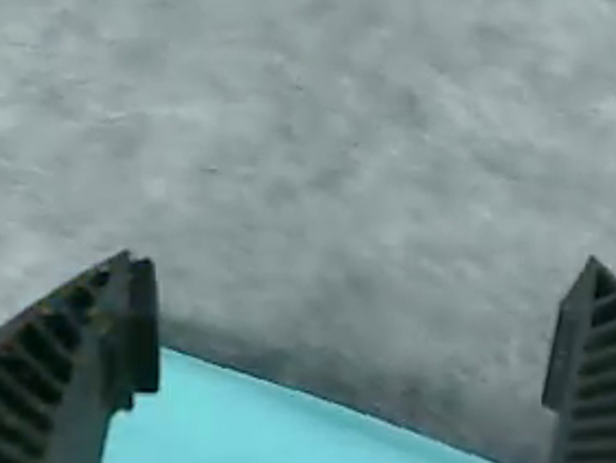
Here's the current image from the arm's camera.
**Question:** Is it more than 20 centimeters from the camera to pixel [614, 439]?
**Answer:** no

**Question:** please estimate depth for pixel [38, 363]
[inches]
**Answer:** 4.3 inches

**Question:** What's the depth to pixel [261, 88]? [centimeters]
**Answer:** 22.4 centimeters

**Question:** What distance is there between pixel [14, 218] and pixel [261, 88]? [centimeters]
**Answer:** 6.3 centimeters

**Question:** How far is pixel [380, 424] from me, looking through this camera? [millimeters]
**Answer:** 235 millimeters

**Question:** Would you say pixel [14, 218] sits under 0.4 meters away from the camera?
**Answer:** yes

